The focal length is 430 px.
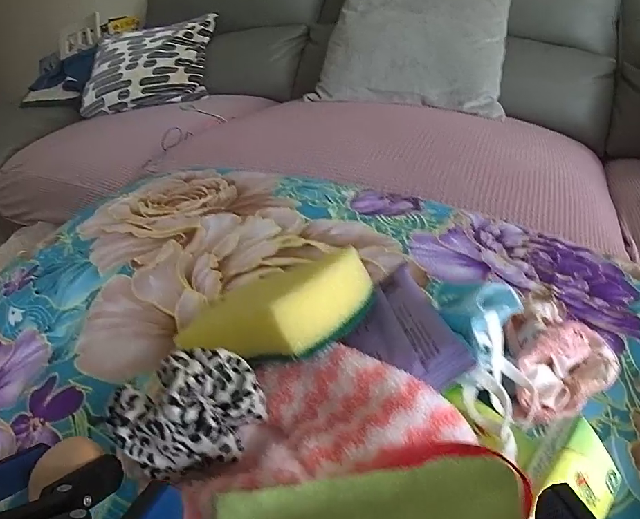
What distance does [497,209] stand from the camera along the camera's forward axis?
1.390 ft

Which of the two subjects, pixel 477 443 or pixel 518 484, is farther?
pixel 477 443

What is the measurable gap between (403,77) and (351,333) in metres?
0.72

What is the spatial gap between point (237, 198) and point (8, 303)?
25.3 centimetres

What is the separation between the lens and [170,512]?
90 millimetres

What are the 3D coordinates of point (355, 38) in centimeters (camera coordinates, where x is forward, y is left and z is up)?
(84.3, -6.4, 49.3)

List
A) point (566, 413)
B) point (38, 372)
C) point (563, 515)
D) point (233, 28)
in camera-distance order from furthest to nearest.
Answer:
point (233, 28) > point (38, 372) > point (566, 413) > point (563, 515)

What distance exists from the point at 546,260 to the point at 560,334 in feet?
0.48

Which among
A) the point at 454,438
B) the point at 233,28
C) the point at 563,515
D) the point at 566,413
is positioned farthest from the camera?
the point at 233,28

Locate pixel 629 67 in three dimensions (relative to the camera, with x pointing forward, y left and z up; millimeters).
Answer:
(718, -671, 498)

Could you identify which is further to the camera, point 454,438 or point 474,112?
point 474,112

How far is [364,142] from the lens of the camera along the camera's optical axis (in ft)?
1.95

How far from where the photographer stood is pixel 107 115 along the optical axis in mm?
1049

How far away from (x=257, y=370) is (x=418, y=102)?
0.70 metres

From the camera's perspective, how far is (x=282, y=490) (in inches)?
4.64

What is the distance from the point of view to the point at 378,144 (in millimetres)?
585

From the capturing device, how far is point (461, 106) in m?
0.75

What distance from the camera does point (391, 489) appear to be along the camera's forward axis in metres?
0.11

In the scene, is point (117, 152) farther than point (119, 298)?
Yes

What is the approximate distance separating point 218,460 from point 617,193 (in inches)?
28.57

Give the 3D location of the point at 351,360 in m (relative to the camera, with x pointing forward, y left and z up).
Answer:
(0.181, -0.013, -0.044)

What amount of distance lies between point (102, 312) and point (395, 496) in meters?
0.27

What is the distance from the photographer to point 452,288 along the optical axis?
0.30 meters
